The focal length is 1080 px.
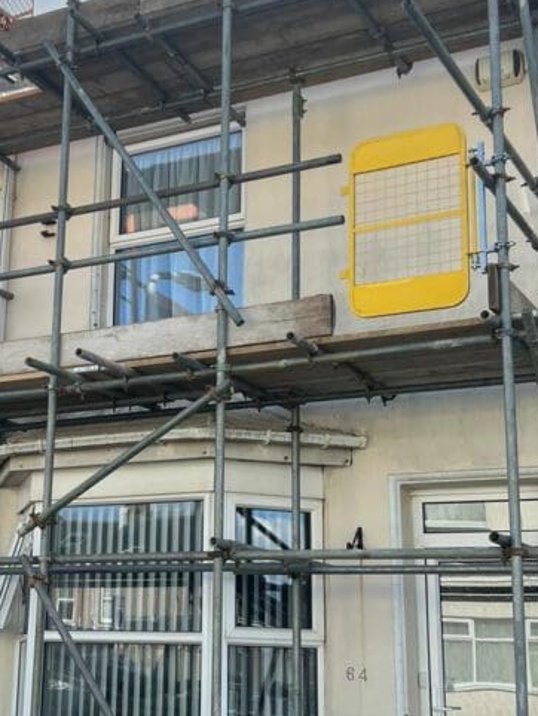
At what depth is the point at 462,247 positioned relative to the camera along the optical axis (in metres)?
5.54

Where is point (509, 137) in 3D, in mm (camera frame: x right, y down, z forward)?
(1464, -1357, 6856)

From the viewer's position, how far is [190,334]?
5926 mm

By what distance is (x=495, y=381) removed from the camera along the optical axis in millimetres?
6320

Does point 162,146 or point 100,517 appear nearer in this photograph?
point 100,517

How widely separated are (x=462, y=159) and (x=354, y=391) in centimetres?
147

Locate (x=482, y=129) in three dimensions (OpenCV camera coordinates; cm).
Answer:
(134, -144, 703)

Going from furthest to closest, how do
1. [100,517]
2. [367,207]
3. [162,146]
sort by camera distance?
1. [162,146]
2. [100,517]
3. [367,207]

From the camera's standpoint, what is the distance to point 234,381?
602cm

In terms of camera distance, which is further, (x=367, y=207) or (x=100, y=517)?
(x=100, y=517)

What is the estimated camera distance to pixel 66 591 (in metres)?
6.91

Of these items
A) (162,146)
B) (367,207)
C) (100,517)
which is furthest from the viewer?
(162,146)

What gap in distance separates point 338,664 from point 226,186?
114 inches

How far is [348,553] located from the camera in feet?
16.9

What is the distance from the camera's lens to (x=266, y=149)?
7.60 meters

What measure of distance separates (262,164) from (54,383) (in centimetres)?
242

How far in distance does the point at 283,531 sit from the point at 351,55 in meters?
3.12

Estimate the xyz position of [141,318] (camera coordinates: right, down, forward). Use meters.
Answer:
(-0.94, -0.29, 7.96)

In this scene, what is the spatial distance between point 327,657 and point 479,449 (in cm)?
153

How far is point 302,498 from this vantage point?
22.0 ft

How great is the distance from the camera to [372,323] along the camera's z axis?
6.81 meters

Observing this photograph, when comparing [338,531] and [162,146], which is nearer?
[338,531]

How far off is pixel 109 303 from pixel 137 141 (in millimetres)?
1251
